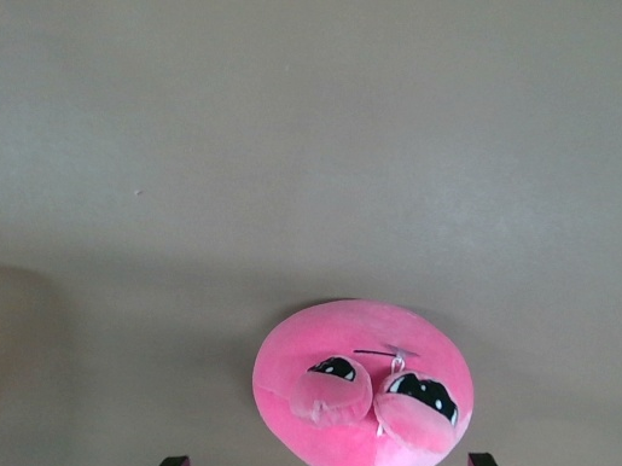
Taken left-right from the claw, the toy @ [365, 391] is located 0.014 metres right.
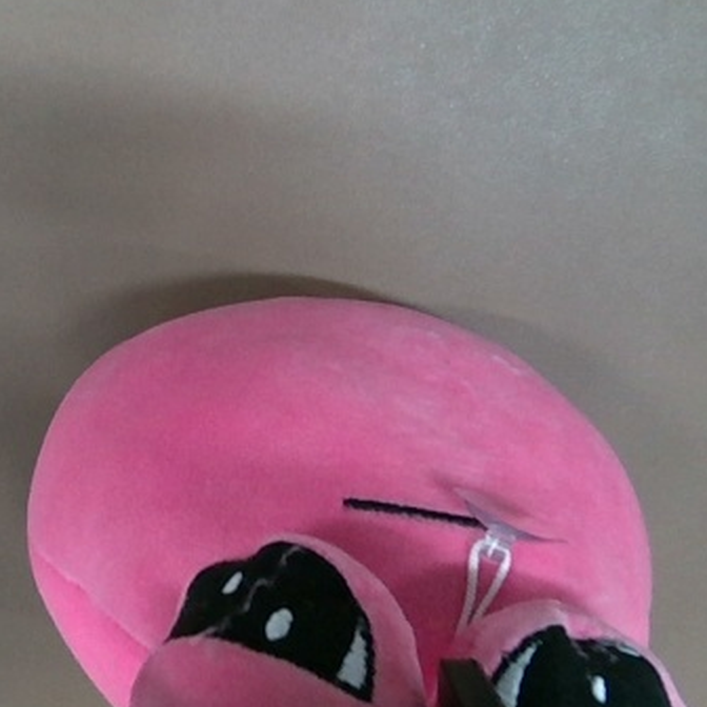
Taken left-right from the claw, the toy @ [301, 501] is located 0.022 metres right.
